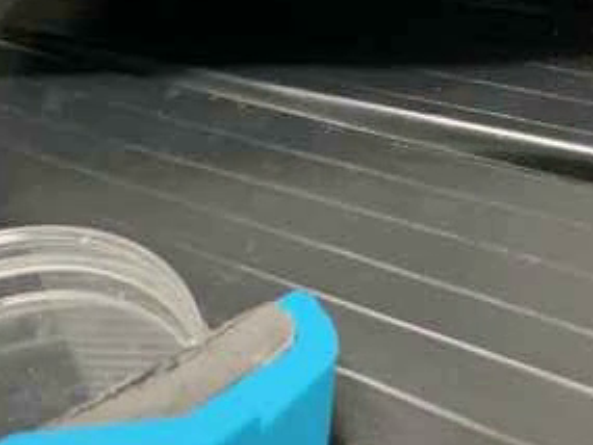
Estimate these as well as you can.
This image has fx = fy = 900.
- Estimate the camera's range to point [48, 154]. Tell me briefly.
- Seen from the camera, point [48, 154] lies at a depth of 0.270 metres.
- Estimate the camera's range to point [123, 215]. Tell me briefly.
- Seen from the camera, point [123, 215] lies at a depth of 0.242 metres.
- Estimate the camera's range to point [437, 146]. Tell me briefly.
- Seen from the camera, point [437, 146] lies at a depth of 0.248 metres.
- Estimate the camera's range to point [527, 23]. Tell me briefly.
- Seen from the camera, point [527, 23] lies at a depth of 0.291 metres.
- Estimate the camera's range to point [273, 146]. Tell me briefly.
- Seen from the camera, point [273, 146] lies at a depth of 0.258 metres.
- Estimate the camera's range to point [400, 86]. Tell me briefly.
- Seen from the camera, point [400, 86] lies at a depth of 0.273 metres.
